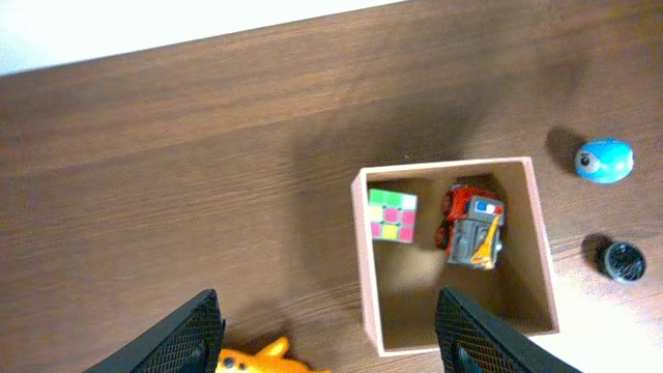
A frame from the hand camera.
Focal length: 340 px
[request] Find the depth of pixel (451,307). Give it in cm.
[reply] 8.6 cm
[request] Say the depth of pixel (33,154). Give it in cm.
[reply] 44.0 cm
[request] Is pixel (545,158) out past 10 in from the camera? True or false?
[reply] true
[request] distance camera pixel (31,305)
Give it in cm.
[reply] 40.8 cm
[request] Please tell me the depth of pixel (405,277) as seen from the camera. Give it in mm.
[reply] 435 mm
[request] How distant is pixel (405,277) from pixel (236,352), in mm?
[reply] 221 mm
